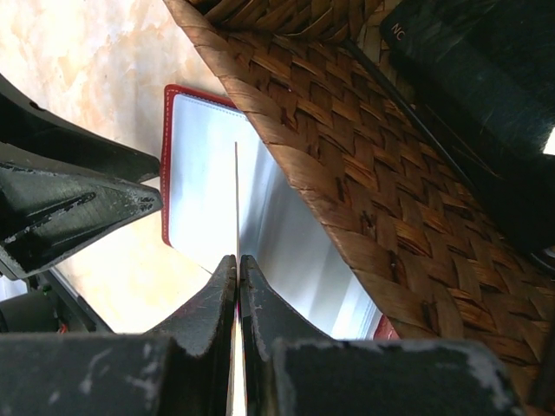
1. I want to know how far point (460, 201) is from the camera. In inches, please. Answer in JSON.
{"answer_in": 4.4}
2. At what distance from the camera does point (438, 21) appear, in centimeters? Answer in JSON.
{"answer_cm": 11.9}
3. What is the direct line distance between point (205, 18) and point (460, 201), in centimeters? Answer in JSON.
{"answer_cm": 8.6}
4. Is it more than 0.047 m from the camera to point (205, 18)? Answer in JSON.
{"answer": true}
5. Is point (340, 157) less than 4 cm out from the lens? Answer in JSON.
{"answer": false}
